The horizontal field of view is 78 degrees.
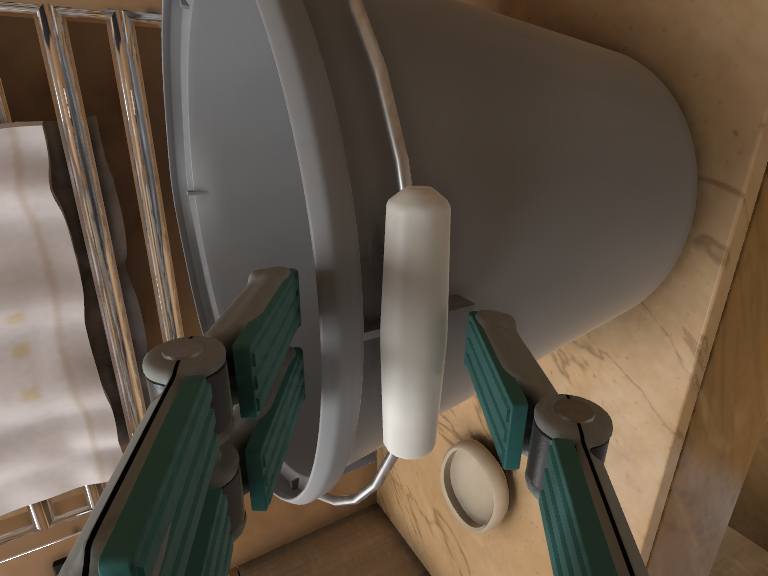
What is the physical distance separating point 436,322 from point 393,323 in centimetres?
1.2

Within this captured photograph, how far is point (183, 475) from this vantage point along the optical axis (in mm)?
68

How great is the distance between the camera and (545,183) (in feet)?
0.648

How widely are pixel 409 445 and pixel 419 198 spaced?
0.258 feet

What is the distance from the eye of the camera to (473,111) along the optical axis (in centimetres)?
17.7

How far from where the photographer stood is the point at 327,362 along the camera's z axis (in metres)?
0.143

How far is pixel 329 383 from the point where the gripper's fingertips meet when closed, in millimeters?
24

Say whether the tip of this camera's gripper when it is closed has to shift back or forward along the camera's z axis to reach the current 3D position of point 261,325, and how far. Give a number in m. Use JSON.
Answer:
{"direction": "back", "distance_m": 0.027}

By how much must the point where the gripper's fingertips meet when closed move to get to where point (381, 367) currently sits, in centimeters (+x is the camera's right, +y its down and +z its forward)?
(-0.1, 0.4, 1.8)

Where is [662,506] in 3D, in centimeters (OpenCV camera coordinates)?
(21.2, 16.7, 36.3)

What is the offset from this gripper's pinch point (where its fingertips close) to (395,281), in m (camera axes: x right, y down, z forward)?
(0.003, -0.023, 0.002)

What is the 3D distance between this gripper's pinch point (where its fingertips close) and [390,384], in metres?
0.018

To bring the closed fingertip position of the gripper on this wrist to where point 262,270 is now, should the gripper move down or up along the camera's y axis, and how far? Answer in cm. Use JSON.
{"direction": "up", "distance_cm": 2.6}

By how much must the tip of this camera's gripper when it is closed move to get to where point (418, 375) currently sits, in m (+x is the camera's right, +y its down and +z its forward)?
(0.010, 0.005, 0.011)

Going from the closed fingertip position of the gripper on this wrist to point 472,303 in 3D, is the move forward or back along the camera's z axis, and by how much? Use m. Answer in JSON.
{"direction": "forward", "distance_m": 0.036}

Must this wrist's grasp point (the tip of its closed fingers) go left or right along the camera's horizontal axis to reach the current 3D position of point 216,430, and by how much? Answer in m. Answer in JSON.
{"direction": "left", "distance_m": 0.033}

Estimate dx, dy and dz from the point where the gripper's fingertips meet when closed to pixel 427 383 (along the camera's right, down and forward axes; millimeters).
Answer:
(13, 8, 13)

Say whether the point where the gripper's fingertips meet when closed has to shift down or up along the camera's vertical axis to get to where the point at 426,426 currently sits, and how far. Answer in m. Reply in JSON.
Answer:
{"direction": "down", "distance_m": 0.023}

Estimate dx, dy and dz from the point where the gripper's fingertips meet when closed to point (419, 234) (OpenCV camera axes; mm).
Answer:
(9, -36, -4)

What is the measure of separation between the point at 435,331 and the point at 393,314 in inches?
0.52
